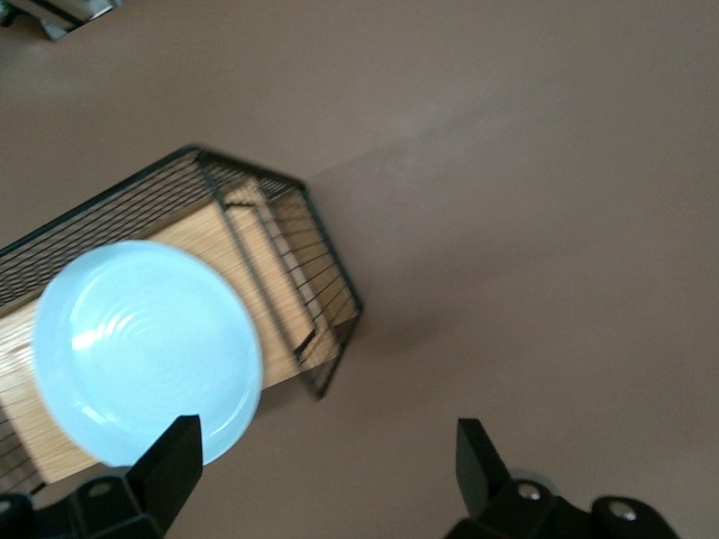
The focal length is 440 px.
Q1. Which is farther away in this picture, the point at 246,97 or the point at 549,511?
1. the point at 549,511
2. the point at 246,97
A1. 2. the point at 246,97

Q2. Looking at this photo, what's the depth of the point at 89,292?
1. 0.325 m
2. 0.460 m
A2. 1. 0.325 m

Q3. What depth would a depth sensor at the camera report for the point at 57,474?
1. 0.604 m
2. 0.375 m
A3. 2. 0.375 m

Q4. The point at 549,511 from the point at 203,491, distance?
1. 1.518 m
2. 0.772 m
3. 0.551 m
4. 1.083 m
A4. 3. 0.551 m

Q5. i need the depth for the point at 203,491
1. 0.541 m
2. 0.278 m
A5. 1. 0.541 m

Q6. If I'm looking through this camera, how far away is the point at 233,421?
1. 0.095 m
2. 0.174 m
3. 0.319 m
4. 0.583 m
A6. 3. 0.319 m

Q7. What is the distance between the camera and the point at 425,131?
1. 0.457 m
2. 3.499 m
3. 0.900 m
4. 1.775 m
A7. 1. 0.457 m

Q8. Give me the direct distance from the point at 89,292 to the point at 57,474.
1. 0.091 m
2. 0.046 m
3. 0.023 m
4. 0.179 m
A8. 4. 0.179 m

